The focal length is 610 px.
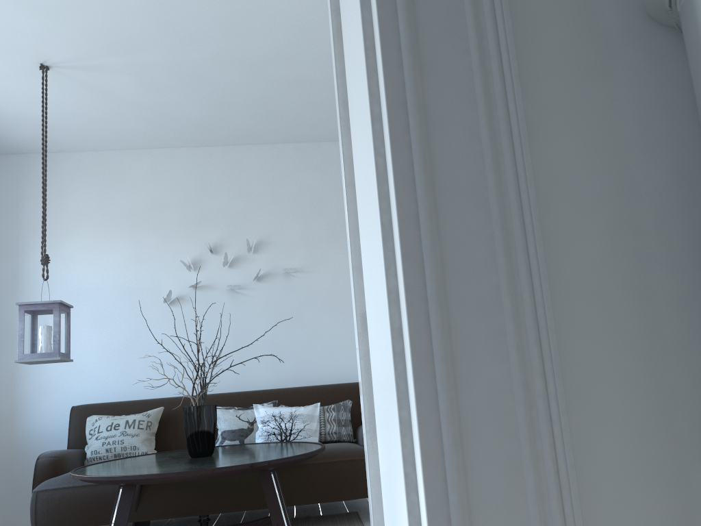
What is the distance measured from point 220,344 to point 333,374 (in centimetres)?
89

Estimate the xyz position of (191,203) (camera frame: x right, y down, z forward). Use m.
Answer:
(-1.27, -0.56, 4.83)

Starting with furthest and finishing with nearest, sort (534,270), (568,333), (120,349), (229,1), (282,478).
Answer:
(120,349), (282,478), (229,1), (568,333), (534,270)

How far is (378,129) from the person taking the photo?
79 centimetres

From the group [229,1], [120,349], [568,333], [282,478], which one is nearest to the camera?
[568,333]

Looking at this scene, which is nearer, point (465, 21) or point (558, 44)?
point (465, 21)

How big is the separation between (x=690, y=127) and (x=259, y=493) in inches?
127

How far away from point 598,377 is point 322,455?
3079mm

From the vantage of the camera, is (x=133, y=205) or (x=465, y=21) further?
(x=133, y=205)

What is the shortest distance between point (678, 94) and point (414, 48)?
1.28 ft

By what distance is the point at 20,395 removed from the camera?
4436 mm

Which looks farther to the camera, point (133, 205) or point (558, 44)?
point (133, 205)

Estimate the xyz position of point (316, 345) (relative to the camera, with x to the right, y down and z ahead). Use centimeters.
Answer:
(-26, 55, 470)

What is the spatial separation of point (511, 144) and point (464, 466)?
39cm

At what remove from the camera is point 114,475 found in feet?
8.76

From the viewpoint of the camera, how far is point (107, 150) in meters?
4.85

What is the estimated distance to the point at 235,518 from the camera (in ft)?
13.4

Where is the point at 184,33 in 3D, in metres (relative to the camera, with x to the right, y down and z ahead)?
(-0.93, -1.34, 3.40)

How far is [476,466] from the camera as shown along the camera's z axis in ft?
2.23

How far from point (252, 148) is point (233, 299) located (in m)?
1.25

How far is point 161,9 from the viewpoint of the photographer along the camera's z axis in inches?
125

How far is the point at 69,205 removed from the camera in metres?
4.73

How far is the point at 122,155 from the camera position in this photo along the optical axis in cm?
485
